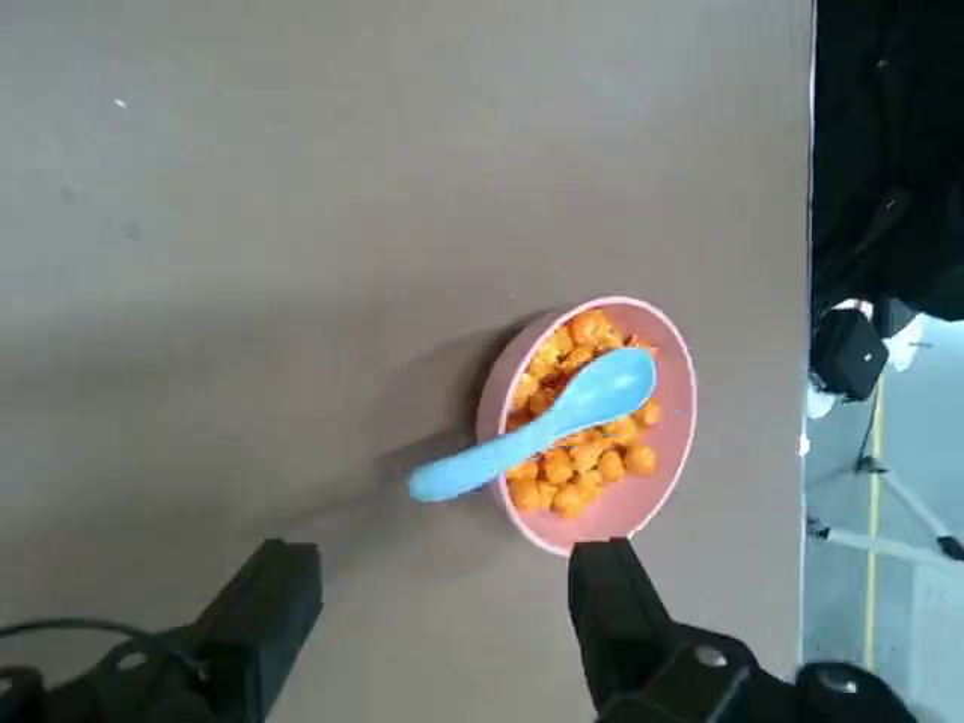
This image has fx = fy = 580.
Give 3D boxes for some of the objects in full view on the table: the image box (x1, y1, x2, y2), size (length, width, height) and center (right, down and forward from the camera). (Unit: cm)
- pink bowl: [476, 297, 697, 556], [13.0, 12.8, 5.8], [5.0, 3.1, 31.9] cm

